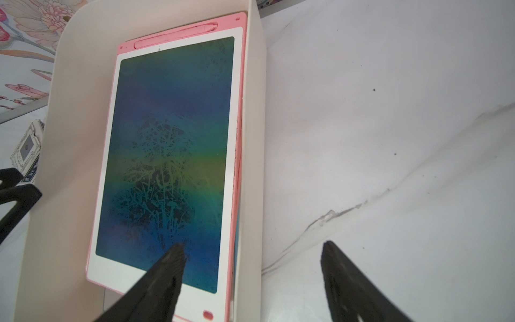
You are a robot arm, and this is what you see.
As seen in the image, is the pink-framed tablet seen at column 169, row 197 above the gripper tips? yes
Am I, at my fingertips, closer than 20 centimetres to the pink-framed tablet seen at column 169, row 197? yes
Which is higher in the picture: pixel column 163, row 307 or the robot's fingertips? the robot's fingertips
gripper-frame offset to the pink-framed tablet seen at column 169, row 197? 8.6 centimetres to the left, 3.1 centimetres down, 8.4 centimetres forward
